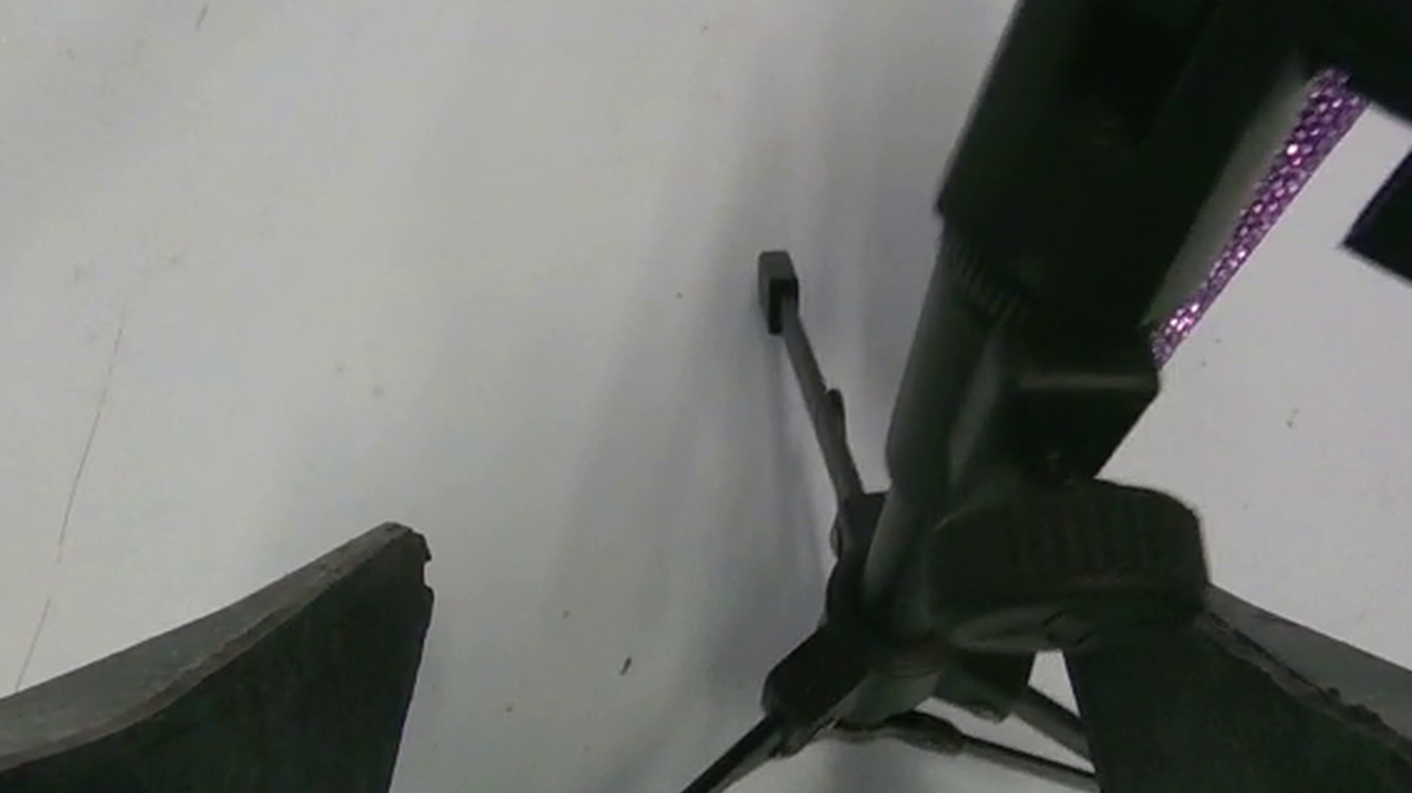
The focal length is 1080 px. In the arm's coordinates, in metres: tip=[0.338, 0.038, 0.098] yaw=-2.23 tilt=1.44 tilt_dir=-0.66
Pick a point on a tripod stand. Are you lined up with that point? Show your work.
Tripod stand: pixel (854, 679)
Spot straight below the gripper: (736, 729)
Error right in the picture ≈ 0.017 m
Error up in the picture ≈ -0.011 m, after correcting for the viewing angle (in raw pixels, the point is above the landing spot)
Picture right, in the arm's axes = (cos(yaw), sin(yaw)) = (cos(-2.23), sin(-2.23)) = (-0.612, -0.790)
Picture up, in the arm's axes = (-sin(yaw), cos(yaw)) = (0.790, -0.612)
Move = error right * picture right + error up * picture up = 0.017 * (-0.612, -0.790) + (-0.011) * (0.790, -0.612) = (-0.019, -0.007) m
Goal = tip + move = (0.338, 0.038) + (-0.019, -0.007) = (0.319, 0.031) m
Distance to move = sqrt((-0.019)^2 + (-0.007)^2) = 0.02025 m
Lined up (within 0.02 m)? 0.02025 >= 0.02, so no
